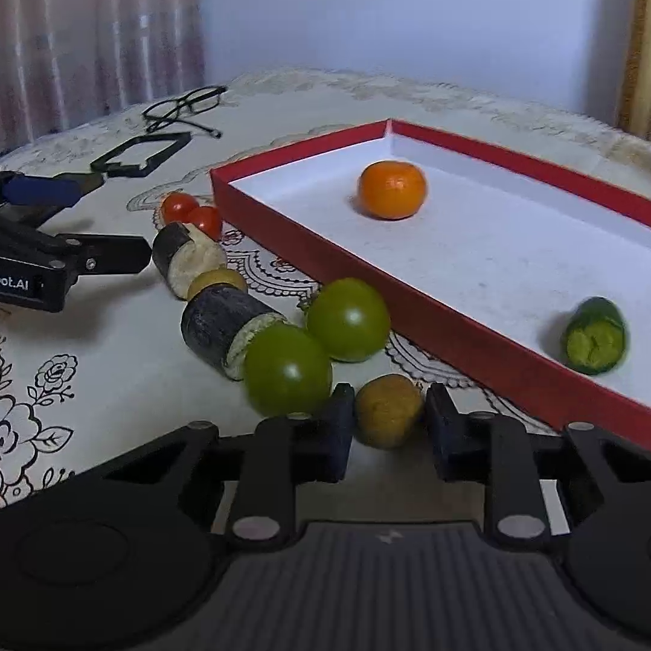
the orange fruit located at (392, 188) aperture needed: 1.7 inches.
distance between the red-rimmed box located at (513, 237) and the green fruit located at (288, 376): 7.3 inches.
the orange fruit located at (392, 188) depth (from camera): 11.0 inches.
